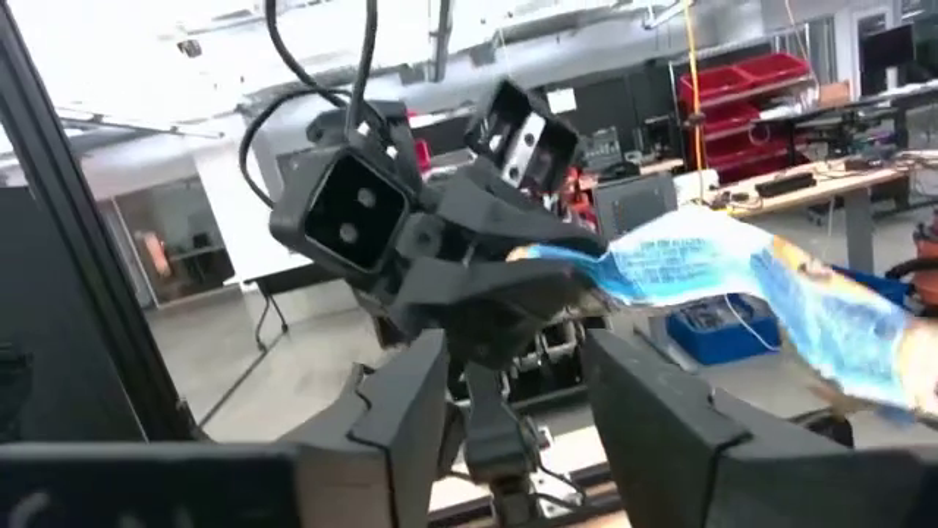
Left or right: which way must the jaws travel to line up with the bar @ (735, 272)? Answer: right
What's the camera's distance to the bar @ (735, 272) (cm)? Digits only. Answer: 13.7
